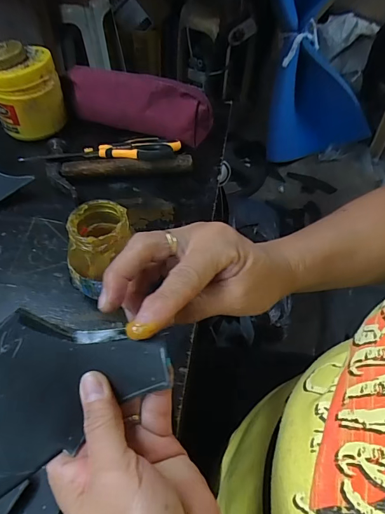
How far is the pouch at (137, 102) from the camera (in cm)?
51.9
